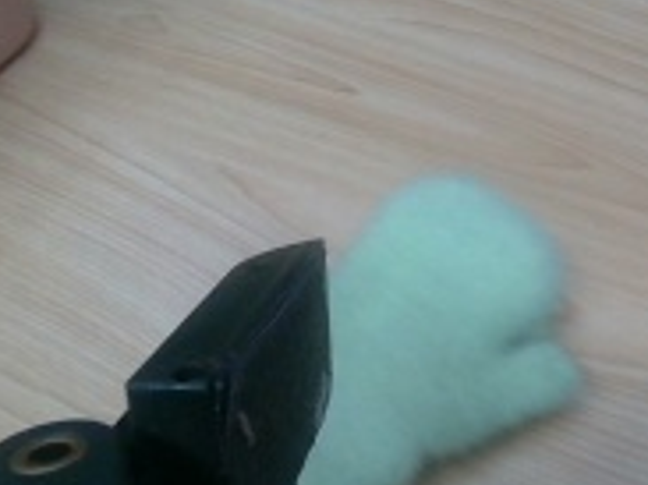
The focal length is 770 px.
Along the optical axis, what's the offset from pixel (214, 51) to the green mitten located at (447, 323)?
-11.9 centimetres.
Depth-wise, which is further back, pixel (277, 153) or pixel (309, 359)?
Pixel (277, 153).
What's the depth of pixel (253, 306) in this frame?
8.4 centimetres.
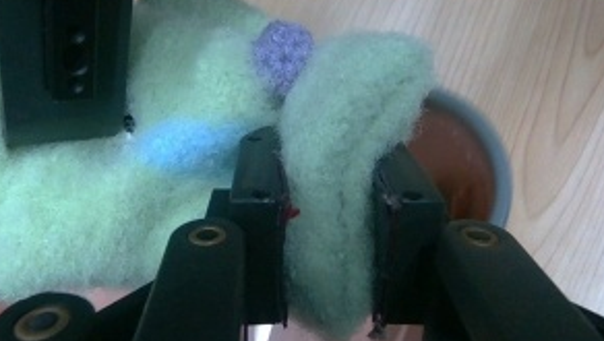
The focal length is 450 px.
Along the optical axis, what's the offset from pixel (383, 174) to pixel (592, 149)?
13.5 centimetres.
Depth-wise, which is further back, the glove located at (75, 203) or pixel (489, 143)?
Pixel (489, 143).
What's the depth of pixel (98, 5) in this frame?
8.1 centimetres.
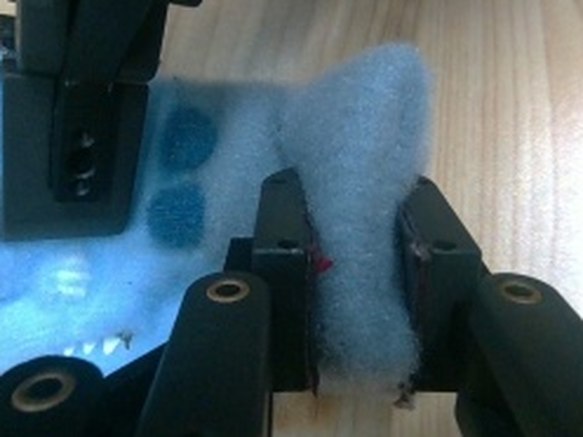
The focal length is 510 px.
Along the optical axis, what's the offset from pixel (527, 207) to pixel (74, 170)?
-2.9 centimetres.
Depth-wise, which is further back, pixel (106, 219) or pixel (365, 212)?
Pixel (106, 219).
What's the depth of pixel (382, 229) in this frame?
8.4 centimetres.
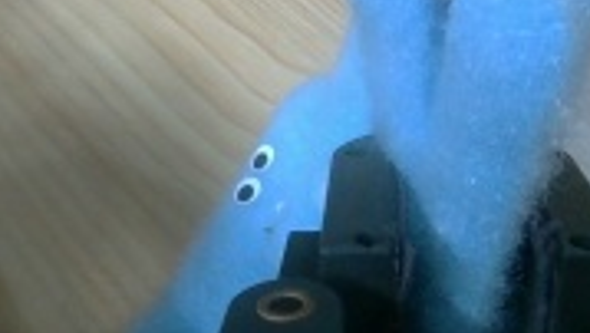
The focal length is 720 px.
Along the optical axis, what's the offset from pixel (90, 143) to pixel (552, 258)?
-11.8 centimetres.
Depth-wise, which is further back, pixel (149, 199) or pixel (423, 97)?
Pixel (149, 199).
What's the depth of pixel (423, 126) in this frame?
8.7 centimetres.
